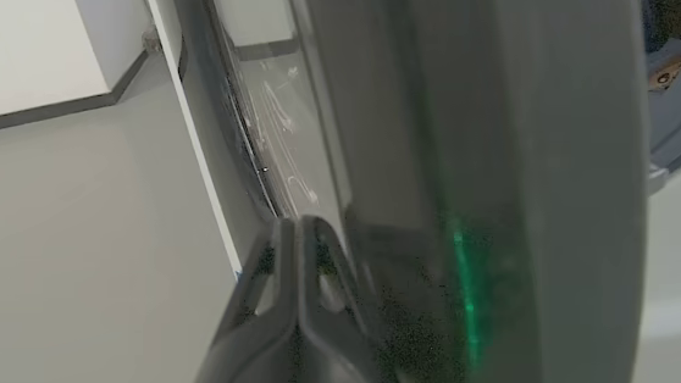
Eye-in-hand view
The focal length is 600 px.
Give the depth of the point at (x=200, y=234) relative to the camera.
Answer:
936 millimeters
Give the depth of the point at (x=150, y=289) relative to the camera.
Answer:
838 millimeters
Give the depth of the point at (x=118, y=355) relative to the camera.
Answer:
738 millimeters
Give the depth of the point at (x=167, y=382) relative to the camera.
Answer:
694 millimeters
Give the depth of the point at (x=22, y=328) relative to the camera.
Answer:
802 millimeters
